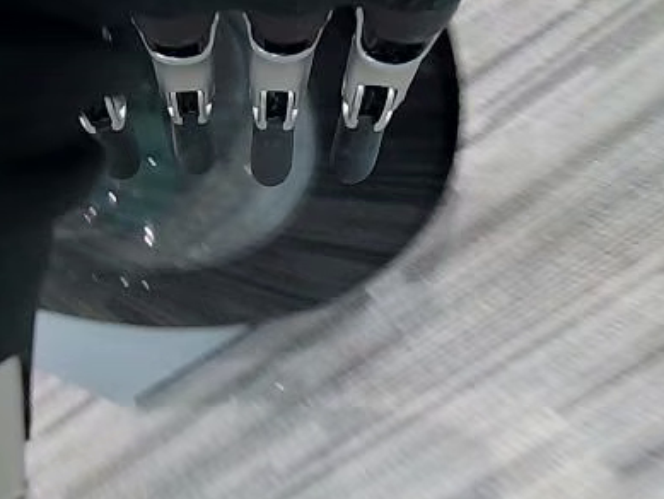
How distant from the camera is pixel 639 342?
57.9cm

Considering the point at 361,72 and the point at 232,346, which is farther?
the point at 232,346

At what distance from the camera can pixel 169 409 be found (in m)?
0.693

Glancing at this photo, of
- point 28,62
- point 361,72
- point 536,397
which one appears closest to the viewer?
point 28,62

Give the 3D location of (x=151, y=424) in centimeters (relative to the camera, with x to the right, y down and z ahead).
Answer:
(-24.5, 23.9, 69.2)

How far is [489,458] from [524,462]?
0.031 meters

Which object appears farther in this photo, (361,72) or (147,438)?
(147,438)

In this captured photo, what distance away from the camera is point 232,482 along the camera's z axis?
2.013 ft

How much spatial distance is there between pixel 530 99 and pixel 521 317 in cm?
28.3

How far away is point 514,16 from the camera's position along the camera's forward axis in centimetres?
80.8

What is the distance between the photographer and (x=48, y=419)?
0.761 metres

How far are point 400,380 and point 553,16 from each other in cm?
51.2

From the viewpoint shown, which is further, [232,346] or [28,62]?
[232,346]

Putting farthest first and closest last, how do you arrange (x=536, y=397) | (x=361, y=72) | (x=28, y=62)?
(x=536, y=397) → (x=361, y=72) → (x=28, y=62)

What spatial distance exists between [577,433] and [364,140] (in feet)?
1.636

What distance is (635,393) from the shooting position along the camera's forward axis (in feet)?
1.834

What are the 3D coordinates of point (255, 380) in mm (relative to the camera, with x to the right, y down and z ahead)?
(-97, 166, 671)

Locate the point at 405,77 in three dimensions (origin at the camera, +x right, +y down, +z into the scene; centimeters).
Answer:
(1.4, -3.5, 12.0)

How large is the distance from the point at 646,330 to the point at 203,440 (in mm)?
490

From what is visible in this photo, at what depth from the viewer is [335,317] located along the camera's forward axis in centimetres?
68.0

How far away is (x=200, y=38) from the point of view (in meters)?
0.116

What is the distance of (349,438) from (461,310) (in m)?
0.191

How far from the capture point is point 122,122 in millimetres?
148
